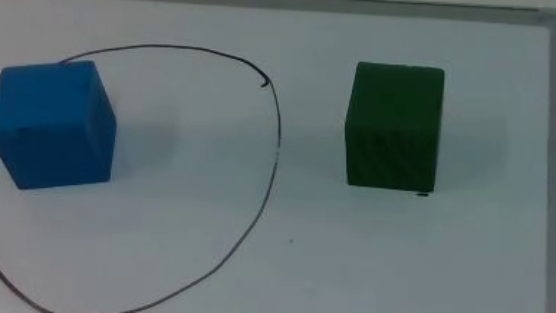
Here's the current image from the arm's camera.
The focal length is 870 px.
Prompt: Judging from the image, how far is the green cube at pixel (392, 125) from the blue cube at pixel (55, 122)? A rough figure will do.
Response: Roughly 0.17 m.

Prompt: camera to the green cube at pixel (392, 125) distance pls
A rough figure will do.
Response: Roughly 0.45 m.

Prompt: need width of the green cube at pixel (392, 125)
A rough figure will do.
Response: Roughly 0.05 m.

